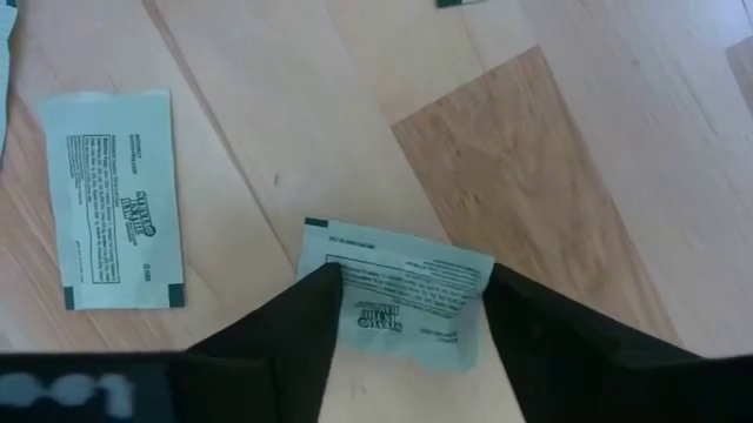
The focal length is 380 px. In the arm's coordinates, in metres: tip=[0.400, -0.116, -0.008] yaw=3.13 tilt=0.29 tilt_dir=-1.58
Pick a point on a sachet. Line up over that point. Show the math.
Sachet: pixel (472, 282)
Going straight down, the gripper lands at: (414, 281)
Error right in the image ≈ 0.015 m
Error up in the image ≈ 0.001 m
Image right, in the arm's axes = (cos(yaw), sin(yaw)) = (cos(3.13), sin(3.13)) = (-1.000, 0.012)
Image up, in the arm's axes = (-sin(yaw), cos(yaw)) = (-0.012, -1.000)
Move = error right × image right + error up × image up = 0.015 × (-1.000, 0.012) + 0.001 × (-0.012, -1.000) = (-0.015, -0.001) m
Goal = tip + move = (0.400, -0.116) + (-0.015, -0.001) = (0.385, -0.117) m
Distance to move = √((-0.015)² + (-0.001)²) = 0.015 m
Lined up already (within 0.02 m)? 0.015 < 0.02, so yes
